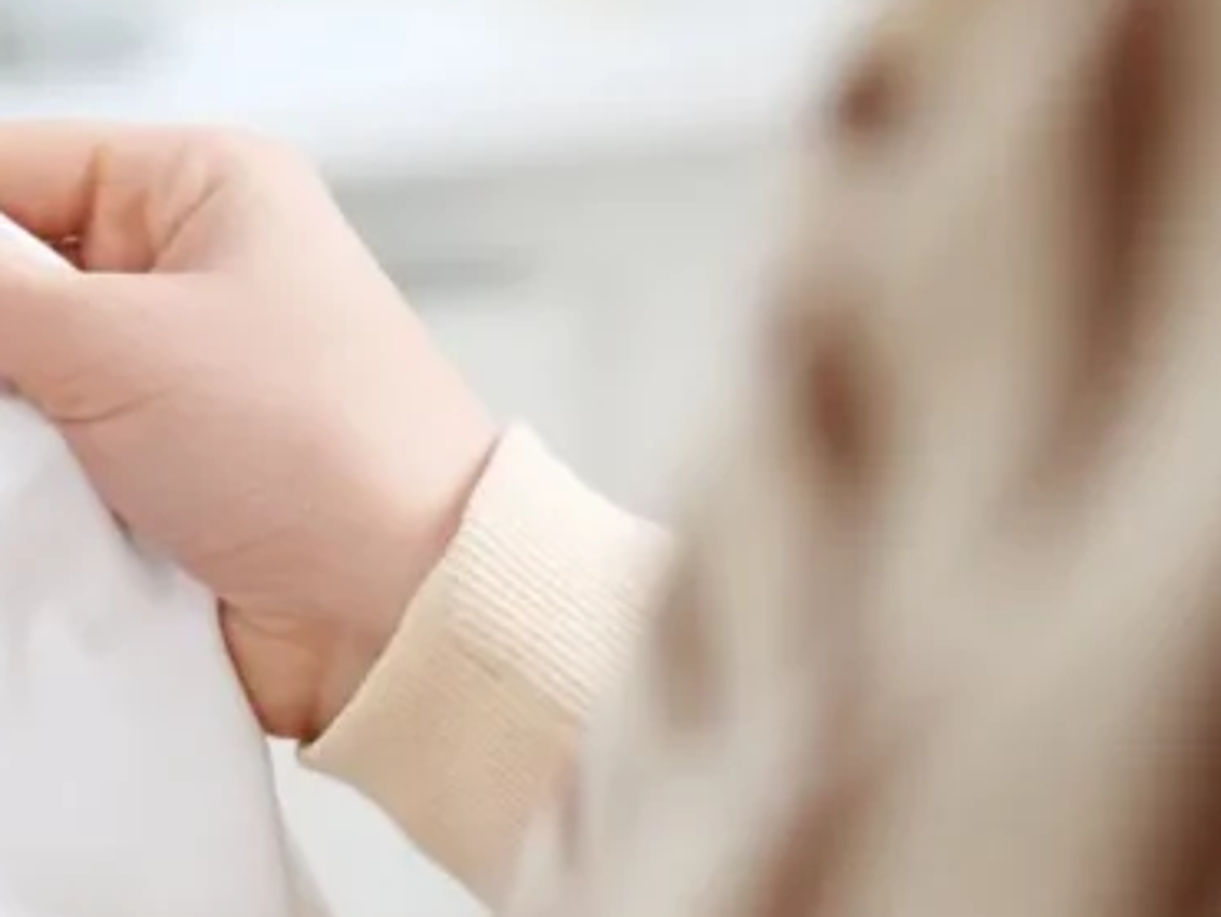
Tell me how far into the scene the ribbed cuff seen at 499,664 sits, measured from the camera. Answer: About 76.6 cm.
